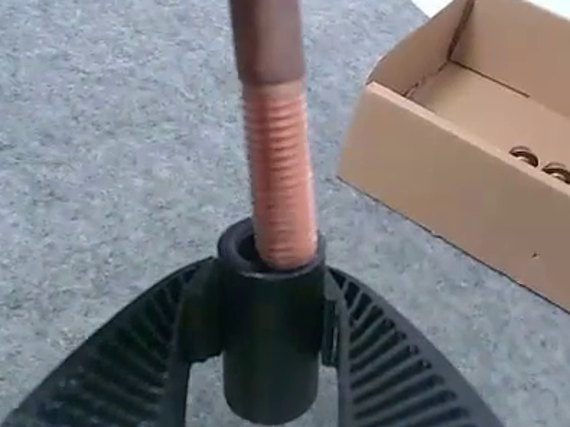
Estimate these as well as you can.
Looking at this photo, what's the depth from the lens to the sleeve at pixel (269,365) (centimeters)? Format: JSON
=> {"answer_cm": 12.6}
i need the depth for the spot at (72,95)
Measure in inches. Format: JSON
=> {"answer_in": 15.0}
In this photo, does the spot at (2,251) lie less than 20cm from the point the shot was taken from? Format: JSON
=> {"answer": false}
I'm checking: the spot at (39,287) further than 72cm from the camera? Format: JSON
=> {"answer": false}
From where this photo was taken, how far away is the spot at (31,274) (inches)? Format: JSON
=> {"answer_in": 11.7}
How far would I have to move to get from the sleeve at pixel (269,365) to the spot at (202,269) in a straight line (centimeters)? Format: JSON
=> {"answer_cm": 2.2}
